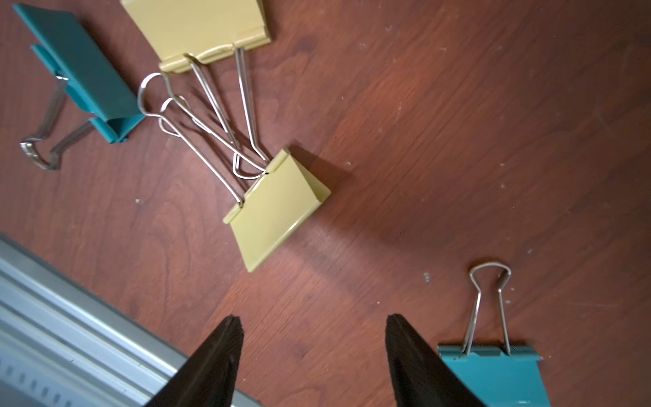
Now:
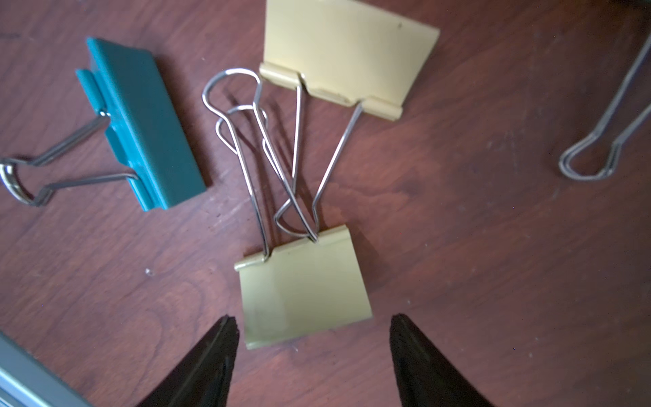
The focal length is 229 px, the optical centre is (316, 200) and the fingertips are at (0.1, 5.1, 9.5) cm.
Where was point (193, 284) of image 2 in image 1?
[171, 202]
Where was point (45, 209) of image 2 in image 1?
[61, 171]
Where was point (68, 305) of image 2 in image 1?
[100, 245]
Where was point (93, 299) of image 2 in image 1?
[112, 236]
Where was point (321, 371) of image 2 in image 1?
[298, 257]
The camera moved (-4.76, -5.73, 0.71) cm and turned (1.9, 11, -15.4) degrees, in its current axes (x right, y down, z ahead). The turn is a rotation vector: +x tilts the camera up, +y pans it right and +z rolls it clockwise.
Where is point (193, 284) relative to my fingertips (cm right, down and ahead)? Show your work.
Match in image 1: (171, 202)
Lens distortion: small
Without the rotation = (171, 202) rotated by (-1.9, -11, 15.4) degrees = (106, 159)
Disparity in y = 159 - 284 = -125 px
Pixels from centre = 159 - 200 = -41 px
Depth = (focal length * move down - pixels from centre * move ahead) / disparity = (229 * (-5.73) - (-41) * 0.71) / (-125) = (-1312.17 - (-29.11)) / (-125) = -1283.06 / (-125) = 10.3 cm
Right of the camera ~ -5.6 cm
Down from the camera ~ 3.5 cm
Offset = (right, down, depth) - fingertips = (-5.6, 3.5, 10.3) - (0.1, 5.1, 9.5) = (-5.7, -1.6, 0.8) cm
Between the fingers? no
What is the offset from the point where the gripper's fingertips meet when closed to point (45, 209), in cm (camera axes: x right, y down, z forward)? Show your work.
Match in image 1: (61, 171)
Lens distortion: small
Without the rotation = (61, 171) rotated by (-1.9, -11, 15.4) degrees = (-39, 79)
Disparity in y = 79 - 209 = -130 px
Pixels from centre = 79 - 200 = -121 px
Depth = (focal length * move down - pixels from centre * move ahead) / disparity = (229 * (-5.73) - (-121) * 0.71) / (-130) = (-1312.17 - (-85.91)) / (-130) = -1226.26 / (-130) = 9.4 cm
Right of the camera = (x - centre x) * depth / focal length = (45 - 316) * 9.4 / 229 = -11.1 cm
Down from the camera = (y - centre y) * depth / focal length = (209 - 200) * 9.4 / 229 = 0.4 cm
Offset = (right, down, depth) - fingertips = (-11.1, 0.4, 9.4) - (0.1, 5.1, 9.5) = (-11.2, -4.7, -0.1) cm
Between the fingers? no
